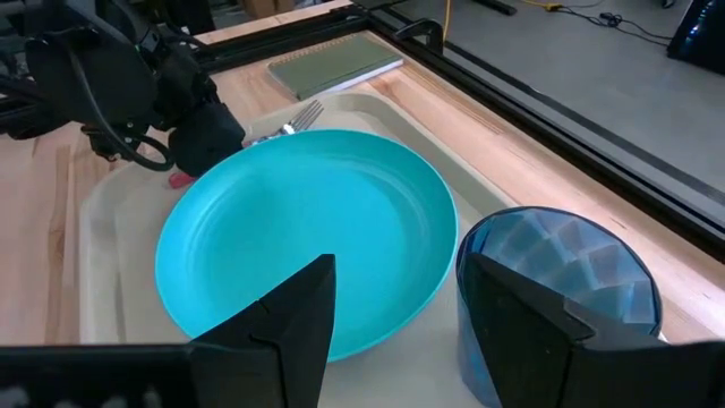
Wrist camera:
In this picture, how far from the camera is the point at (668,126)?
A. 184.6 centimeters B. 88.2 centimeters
A

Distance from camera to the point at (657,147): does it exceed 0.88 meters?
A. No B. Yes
B

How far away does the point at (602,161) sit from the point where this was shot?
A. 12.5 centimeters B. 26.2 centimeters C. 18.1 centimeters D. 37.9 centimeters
D

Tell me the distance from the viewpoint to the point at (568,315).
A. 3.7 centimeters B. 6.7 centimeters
B

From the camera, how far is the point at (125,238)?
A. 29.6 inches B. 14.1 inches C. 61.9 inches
B

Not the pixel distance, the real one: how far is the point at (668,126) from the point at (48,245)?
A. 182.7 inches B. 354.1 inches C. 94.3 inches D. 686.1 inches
C

